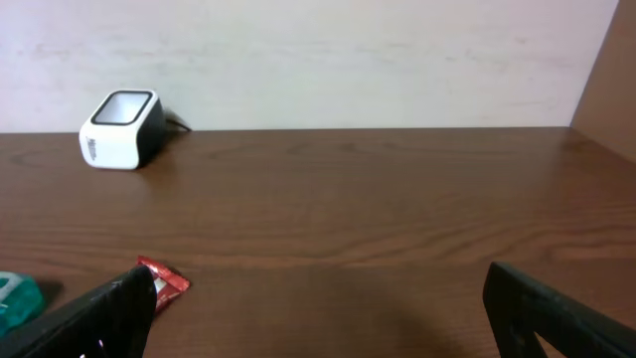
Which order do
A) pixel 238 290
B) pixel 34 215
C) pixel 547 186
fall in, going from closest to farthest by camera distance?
pixel 238 290
pixel 34 215
pixel 547 186

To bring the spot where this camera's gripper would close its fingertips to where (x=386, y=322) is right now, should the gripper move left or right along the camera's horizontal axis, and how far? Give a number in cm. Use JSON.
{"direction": "right", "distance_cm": 5.8}

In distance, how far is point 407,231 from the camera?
35.7 cm

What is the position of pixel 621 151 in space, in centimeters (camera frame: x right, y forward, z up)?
(50.0, 52.2, 4.2)

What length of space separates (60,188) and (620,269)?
2.150ft

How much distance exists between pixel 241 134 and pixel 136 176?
19.1 centimetres

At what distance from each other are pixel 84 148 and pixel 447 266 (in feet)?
1.634

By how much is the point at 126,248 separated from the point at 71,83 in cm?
38.4

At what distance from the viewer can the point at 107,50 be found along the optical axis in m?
0.520

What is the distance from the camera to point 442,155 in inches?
20.23

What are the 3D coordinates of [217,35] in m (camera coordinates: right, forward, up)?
(-0.158, 0.516, 0.229)

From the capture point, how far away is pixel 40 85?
544 millimetres

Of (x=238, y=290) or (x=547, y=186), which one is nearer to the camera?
(x=238, y=290)

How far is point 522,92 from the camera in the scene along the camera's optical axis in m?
0.582

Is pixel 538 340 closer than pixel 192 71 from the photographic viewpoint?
Yes

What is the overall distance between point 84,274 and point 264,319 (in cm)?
18.3

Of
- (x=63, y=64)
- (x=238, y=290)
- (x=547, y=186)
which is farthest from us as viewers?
(x=63, y=64)

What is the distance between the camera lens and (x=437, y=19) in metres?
0.517

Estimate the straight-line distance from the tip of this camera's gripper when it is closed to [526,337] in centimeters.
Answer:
5.6

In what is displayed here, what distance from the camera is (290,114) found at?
587mm

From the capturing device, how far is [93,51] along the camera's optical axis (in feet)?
1.708

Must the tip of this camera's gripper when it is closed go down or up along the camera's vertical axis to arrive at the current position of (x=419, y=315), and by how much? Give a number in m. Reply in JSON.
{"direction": "down", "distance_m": 0.079}

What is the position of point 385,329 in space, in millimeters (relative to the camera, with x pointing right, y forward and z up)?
(56, 255, -121)

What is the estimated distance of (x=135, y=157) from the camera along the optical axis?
0.458m

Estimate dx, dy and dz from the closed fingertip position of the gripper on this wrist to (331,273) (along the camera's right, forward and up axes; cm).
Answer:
(1.6, 21.0, -5.6)

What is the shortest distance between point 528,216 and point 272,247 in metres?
0.302

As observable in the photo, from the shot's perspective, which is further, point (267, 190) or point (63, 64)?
point (63, 64)
